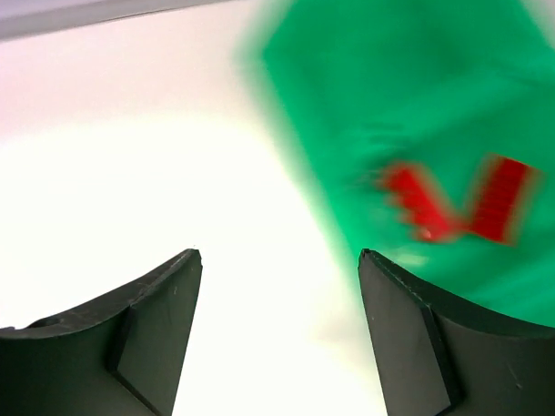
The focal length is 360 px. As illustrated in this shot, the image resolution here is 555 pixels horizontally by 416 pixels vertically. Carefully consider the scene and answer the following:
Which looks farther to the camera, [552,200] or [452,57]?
[452,57]

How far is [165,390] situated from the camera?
107 millimetres

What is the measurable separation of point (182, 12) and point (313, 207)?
0.714 ft

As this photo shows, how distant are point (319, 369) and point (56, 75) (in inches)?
13.95

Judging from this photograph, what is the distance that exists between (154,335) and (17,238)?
30.0 cm

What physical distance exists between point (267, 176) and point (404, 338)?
22.5 cm

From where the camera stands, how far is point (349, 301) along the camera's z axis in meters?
0.289

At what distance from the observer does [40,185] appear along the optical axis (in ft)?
1.065

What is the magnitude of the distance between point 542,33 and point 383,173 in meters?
0.128

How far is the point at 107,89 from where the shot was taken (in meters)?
0.328

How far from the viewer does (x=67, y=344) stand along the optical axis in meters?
0.060

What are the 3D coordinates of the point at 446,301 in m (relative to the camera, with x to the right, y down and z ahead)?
(0.042, 0.023, 0.088)

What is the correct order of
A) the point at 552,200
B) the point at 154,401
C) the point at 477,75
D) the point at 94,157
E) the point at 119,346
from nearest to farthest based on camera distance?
the point at 119,346 → the point at 154,401 → the point at 477,75 → the point at 552,200 → the point at 94,157

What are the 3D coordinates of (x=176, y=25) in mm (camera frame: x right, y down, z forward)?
(-93, -169, 328)

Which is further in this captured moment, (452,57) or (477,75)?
(452,57)

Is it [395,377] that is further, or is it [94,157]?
[94,157]

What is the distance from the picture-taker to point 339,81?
306 mm

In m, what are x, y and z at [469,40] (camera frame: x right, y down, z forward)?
(0.146, -0.127, 0.268)

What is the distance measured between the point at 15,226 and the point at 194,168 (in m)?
0.173

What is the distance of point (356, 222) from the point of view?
0.945 ft

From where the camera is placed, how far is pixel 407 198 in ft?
0.861

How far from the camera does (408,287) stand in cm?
9.9

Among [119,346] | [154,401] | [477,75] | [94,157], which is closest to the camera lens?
[119,346]
